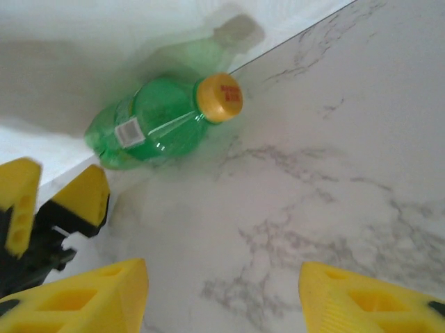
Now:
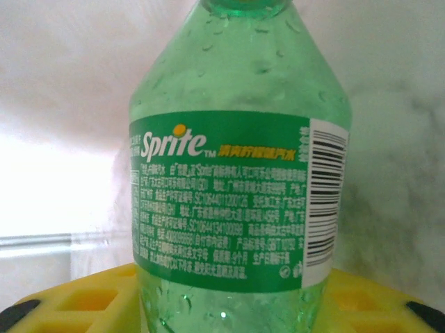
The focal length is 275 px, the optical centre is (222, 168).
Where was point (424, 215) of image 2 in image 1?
[383, 267]
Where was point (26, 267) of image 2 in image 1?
out of view
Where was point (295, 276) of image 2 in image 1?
moved
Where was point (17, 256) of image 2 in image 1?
out of view
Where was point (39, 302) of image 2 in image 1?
on the gripper
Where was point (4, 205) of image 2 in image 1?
out of view
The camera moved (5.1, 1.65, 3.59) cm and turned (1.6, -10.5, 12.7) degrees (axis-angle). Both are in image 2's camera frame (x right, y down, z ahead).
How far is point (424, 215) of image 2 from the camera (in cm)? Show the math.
Match in image 1: (383, 267)
Lens distortion: small
Corrected for the turn = (383, 267) rotated by (-1.6, 10.5, -12.7) degrees = (485, 241)
Shift in x = 485 - 424 = 61 px
Pixels from centre = 485 - 222 = 263 px
Depth = (focal length * move right - pixels from centre * move ahead) / shift = (275 * 5.1 - 263 * 3.59) / 61 = (1402.5 - 944.17) / 61 = 458.33 / 61 = 7.5 cm
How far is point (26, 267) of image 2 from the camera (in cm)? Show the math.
Match in image 1: out of view, so can't triangulate
Depth by eye: about 61.1 cm
